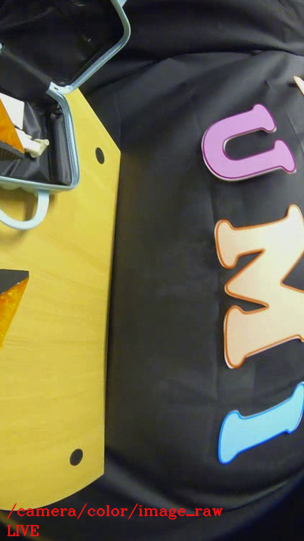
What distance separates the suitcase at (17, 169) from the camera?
Around 33.6 cm.
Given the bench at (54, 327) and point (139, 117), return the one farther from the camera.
Point (139, 117).
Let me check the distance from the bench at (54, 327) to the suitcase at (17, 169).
Around 33.6 cm.
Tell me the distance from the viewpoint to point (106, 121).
Around 87.8 cm.
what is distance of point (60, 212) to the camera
Around 49.5 cm.
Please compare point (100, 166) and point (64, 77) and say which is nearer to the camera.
Point (64, 77).
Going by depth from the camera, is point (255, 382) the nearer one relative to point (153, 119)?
Yes.
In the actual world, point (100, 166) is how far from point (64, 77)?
Around 36.0 cm.
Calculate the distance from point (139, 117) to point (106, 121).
Around 17.8 cm.
